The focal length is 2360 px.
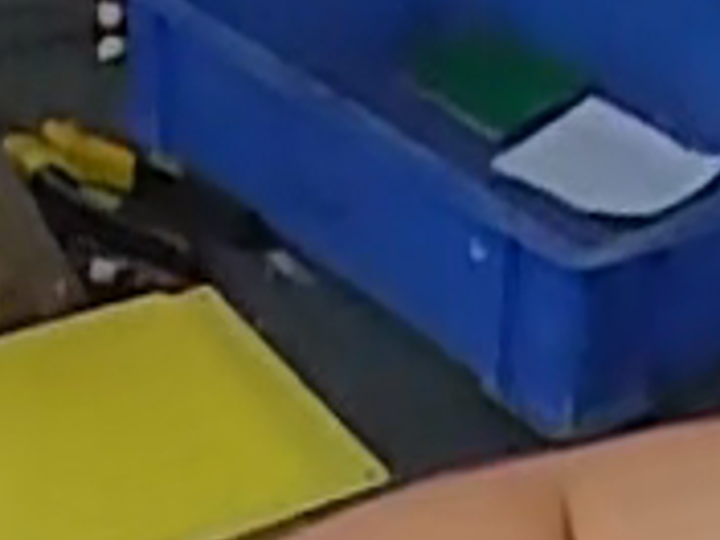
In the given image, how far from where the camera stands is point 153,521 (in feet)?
2.568

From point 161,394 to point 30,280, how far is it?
0.068 meters

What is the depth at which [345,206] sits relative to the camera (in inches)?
33.91

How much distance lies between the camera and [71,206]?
0.898 m

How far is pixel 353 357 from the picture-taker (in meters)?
0.913

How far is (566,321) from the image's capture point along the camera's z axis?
818 millimetres

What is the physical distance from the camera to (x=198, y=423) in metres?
0.773

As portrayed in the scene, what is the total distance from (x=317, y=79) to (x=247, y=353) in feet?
0.433

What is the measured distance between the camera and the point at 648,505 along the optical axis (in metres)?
0.402

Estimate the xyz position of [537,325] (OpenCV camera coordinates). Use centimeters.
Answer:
(6.2, 2.0, 84.5)

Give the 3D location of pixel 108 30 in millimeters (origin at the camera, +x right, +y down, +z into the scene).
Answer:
(-108, -103, 1017)

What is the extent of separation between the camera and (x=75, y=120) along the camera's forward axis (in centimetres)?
95.1

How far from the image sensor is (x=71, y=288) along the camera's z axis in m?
0.886

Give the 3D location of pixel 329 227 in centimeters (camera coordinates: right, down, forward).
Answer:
(-1.1, -1.6, 87.2)

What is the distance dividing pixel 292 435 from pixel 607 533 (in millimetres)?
368

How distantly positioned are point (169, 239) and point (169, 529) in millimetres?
166

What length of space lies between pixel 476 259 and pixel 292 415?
0.114 m
